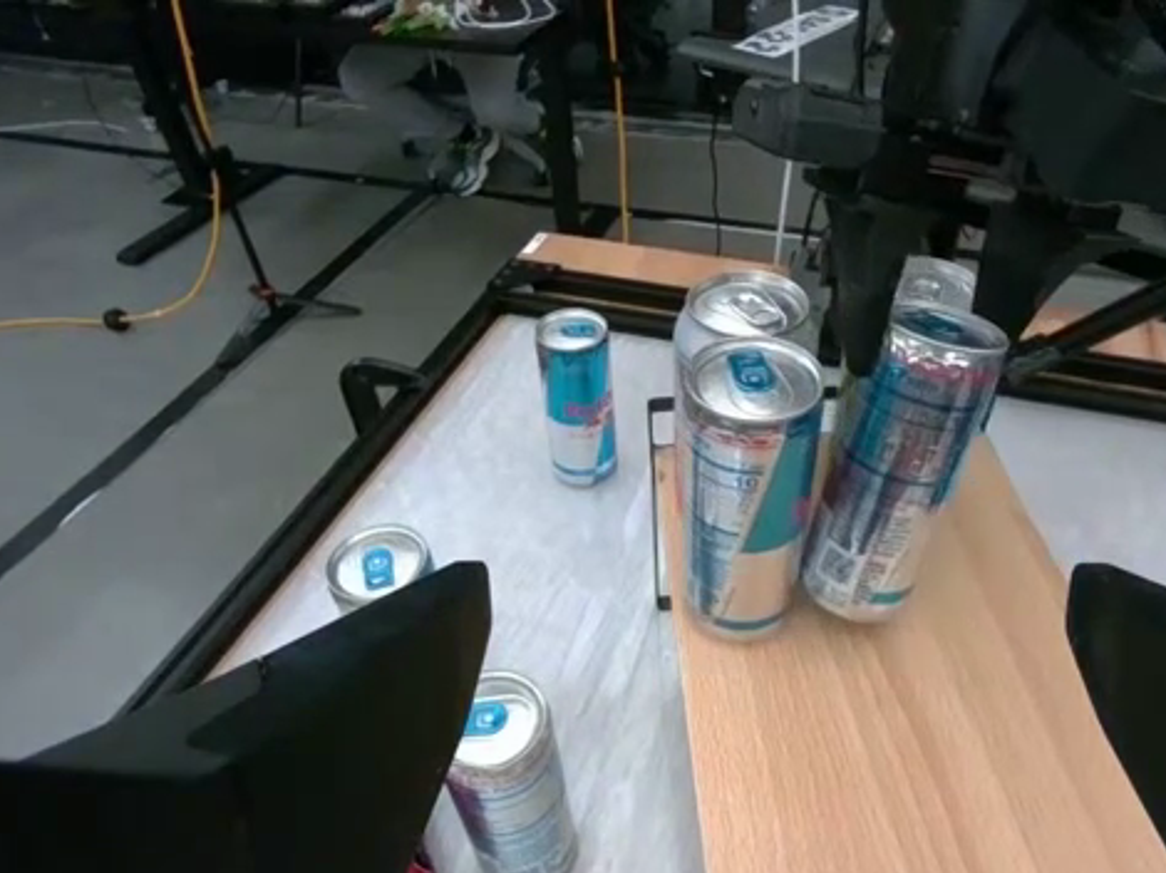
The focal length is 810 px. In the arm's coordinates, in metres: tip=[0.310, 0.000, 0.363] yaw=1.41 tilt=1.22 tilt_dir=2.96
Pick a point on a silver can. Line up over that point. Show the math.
Silver can: at (380, 559)
Going straight down, the gripper lands: below the picture
Offset right in the picture ~ -0.168 m
Offset up in the picture ~ 0.213 m
Picture right, in the arm's axes = (cos(yaw), sin(yaw)) = (cos(1.41), sin(1.41)) = (0.160, 0.987)
Picture up, in the arm's axes = (-sin(yaw), cos(yaw)) = (-0.987, 0.160)
Move = offset right * picture right + offset up * picture up = -0.168 * (0.160, 0.987) + 0.213 * (-0.987, 0.160) = (-0.237, -0.132) m
New position = tip + move = (0.310, 0.000) + (-0.237, -0.132) = (0.073, -0.132) m
Length of the move = sqrt((-0.237)**2 + (-0.132)**2) = 0.271 m
Lined up to begin with (within 0.02 m)? 0.271 >= 0.02, so no
